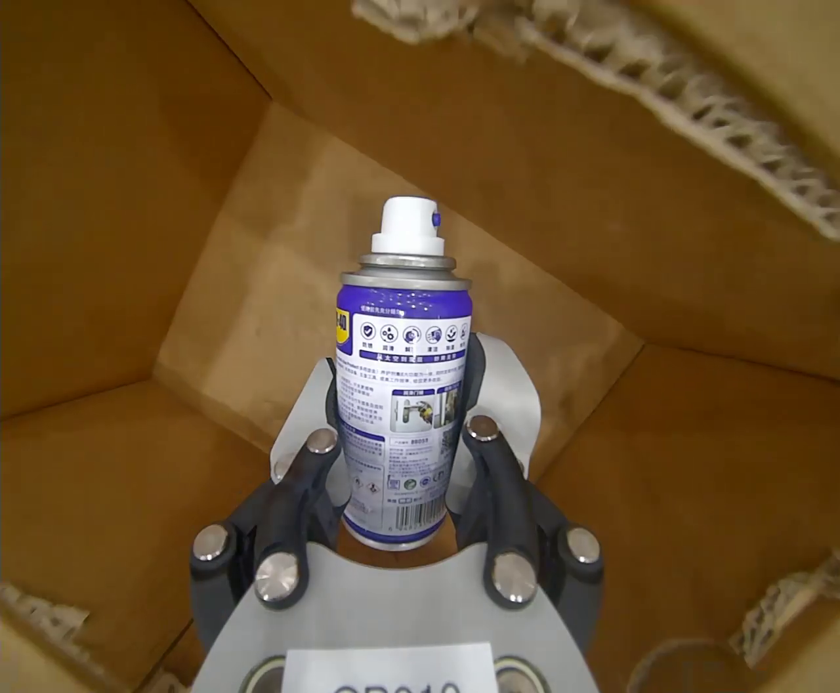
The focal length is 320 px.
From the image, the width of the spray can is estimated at 4.3cm.
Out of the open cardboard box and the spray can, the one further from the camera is the open cardboard box.
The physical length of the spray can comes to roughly 12.0cm.
